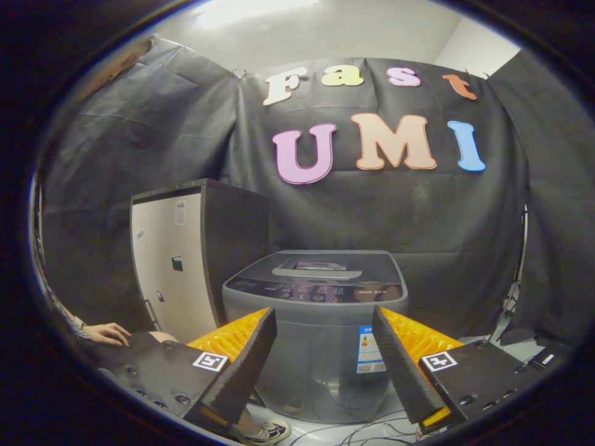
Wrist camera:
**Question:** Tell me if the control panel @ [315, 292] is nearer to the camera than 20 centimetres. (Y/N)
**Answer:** N

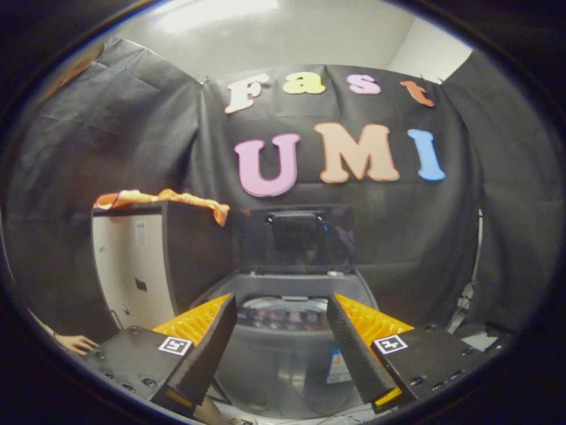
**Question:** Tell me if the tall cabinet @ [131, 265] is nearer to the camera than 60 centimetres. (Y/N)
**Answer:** Y

